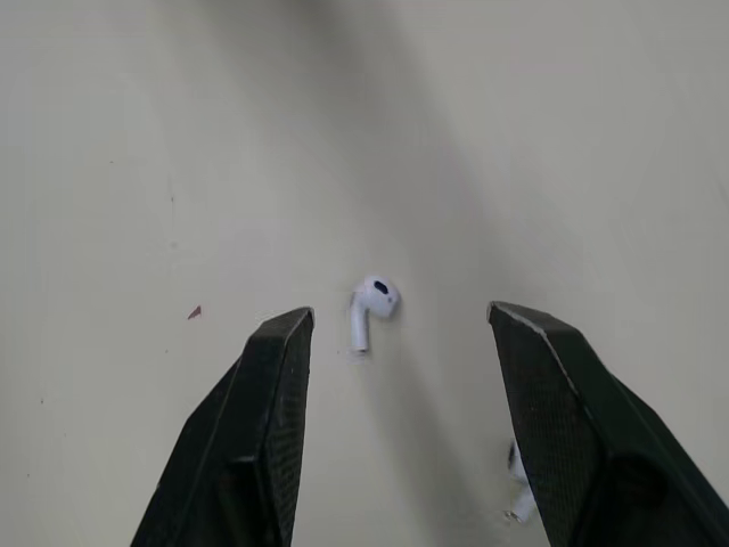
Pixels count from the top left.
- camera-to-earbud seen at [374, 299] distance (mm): 159
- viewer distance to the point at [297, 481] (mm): 77
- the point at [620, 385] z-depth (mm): 66
